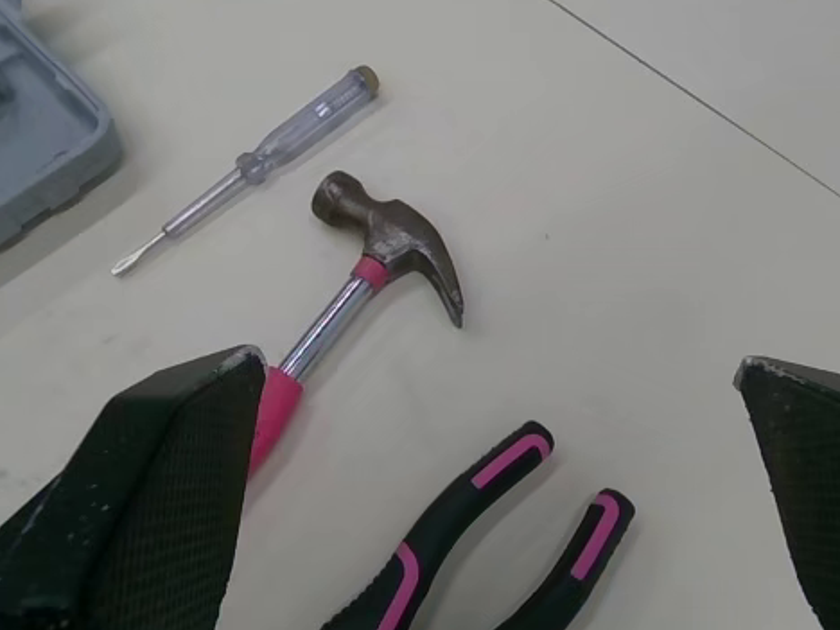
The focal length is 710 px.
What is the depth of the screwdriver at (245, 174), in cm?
28.2
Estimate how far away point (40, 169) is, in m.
0.258
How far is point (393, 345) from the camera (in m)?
0.253
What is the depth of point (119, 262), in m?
0.267
